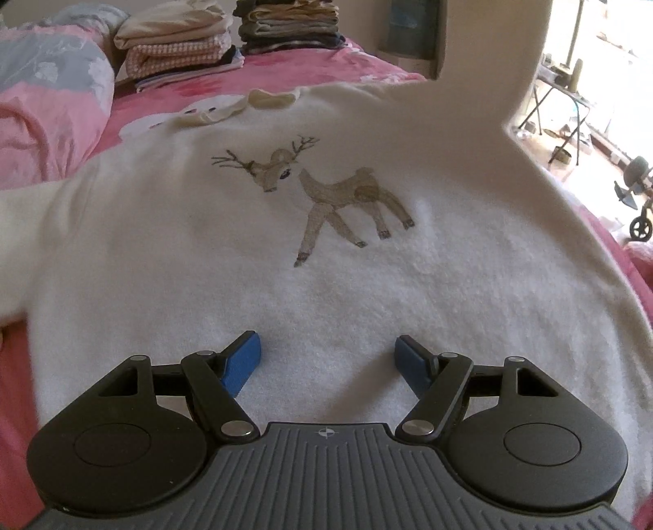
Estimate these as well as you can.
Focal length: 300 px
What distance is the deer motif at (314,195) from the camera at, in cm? 23.1 cm
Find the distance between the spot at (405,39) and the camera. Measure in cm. 119.0 cm
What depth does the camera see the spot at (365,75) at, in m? 0.466 m
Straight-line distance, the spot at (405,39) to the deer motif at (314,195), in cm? 150.1 cm
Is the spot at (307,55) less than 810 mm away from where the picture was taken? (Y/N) Y
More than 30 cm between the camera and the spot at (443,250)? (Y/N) N
